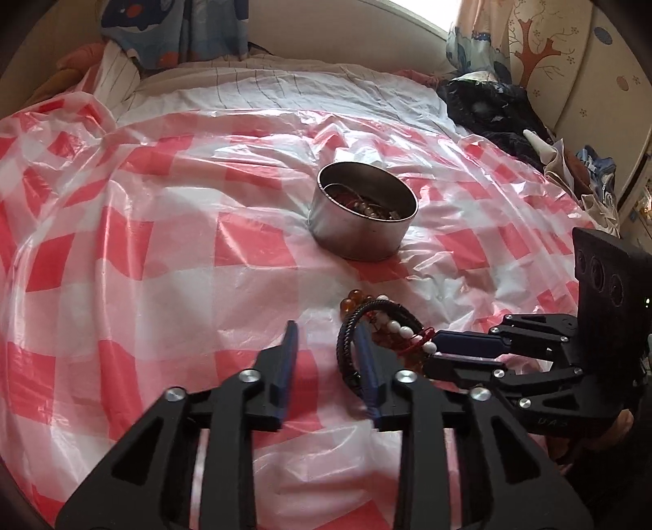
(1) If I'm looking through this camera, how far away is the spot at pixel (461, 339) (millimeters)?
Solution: 151 millimeters
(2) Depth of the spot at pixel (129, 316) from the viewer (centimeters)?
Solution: 11.7 centimeters
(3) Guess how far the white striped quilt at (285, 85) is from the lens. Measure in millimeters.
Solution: 542 millimeters
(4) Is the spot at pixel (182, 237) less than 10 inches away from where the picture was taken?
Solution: yes
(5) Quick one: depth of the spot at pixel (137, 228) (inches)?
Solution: 6.2 inches
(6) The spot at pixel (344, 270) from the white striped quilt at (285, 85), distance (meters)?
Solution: 0.610 meters
